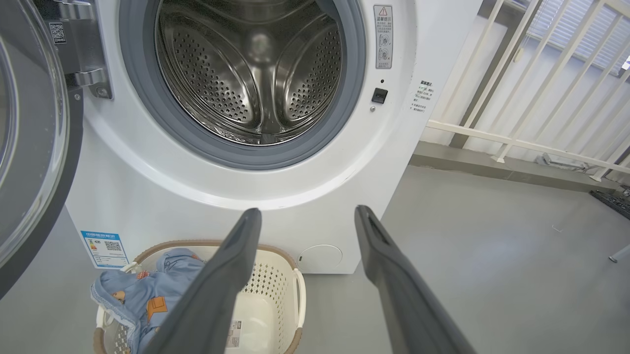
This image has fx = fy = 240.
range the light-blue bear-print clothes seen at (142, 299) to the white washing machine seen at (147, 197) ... 153 mm
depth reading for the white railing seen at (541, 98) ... 1140 mm
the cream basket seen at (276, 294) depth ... 496 mm
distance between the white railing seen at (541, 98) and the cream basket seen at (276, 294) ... 1498 mm
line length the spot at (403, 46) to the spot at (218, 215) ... 405 mm
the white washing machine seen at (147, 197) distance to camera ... 393 mm
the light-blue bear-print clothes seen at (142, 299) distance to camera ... 340 mm
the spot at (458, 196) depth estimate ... 1100 mm
